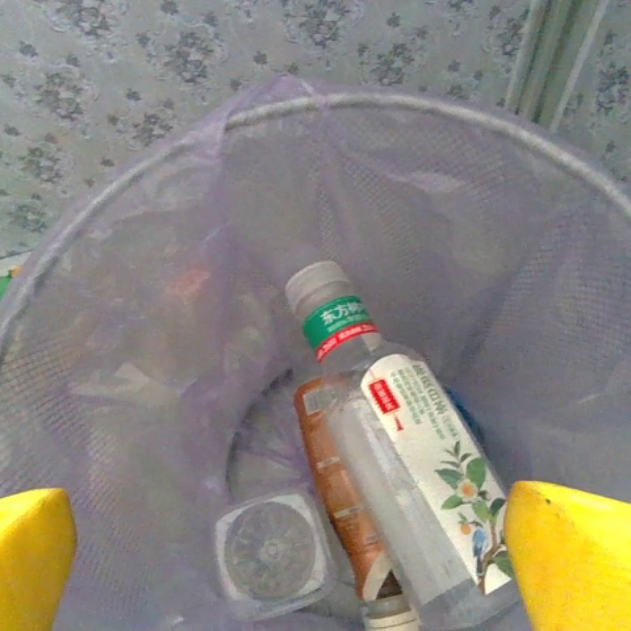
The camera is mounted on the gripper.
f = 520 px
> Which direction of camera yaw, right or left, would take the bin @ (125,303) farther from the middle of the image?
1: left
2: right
2
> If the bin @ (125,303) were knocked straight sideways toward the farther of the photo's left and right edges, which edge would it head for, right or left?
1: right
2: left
1
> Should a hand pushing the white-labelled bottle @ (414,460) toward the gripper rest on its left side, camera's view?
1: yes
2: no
2
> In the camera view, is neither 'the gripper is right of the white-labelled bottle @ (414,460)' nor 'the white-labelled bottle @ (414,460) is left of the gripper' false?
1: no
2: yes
1
